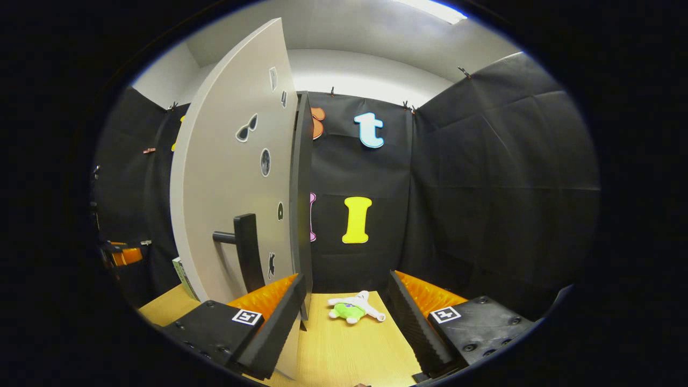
Behind point <350, 313>, at a greater camera distance, sits point <371, 230>, by 7.9 inches.
As far as I can tell, point <316, 214> is 15.9 inches from the camera.
The camera depth at point <486, 227> is 8.7 inches.
As far as I can tell, point <346, 206> is 16.6 inches from the camera.
Straight-line distance, point <393, 198> to point <350, 313>: 13.0 inches.
From the lens, point <393, 198> is about 17.6 inches away.
The Euclidean distance from point <388, 119> to point <486, 227> measures 16.2 inches.
Point <388, 119> has a depth from the camera of 17.9 inches.
